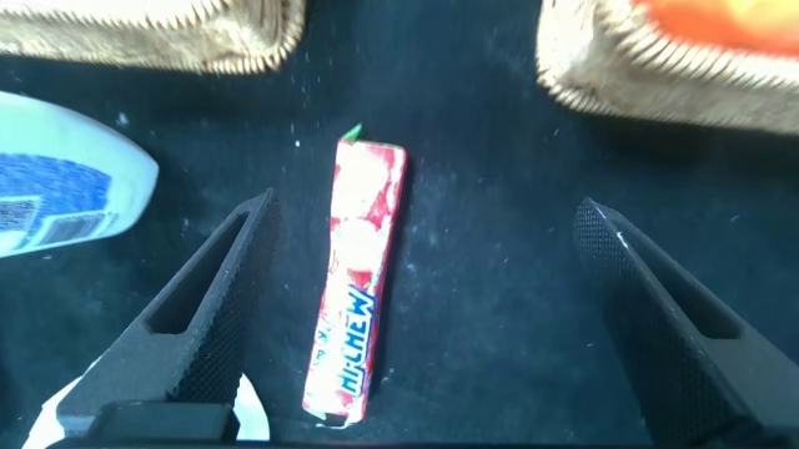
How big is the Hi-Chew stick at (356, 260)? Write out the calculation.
Actual span: about 12.8 cm
Opposite edges: (334, 419), (374, 142)
Span in the image = sqrt((374 - 334)^2 + (419 - 142)^2) = 280 px
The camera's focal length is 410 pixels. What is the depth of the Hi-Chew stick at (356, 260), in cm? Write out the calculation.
Depth = focal length * actual span / span in the image = 410 * 12.8 / 280 = 18.7 cm
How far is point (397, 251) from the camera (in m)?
0.193
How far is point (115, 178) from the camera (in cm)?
16.8
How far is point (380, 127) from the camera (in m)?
0.186
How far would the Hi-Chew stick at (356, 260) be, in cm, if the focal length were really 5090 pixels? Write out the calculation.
Depth = focal length * actual span / span in the image = 5090 * 12.8 / 280 = 232.7 cm
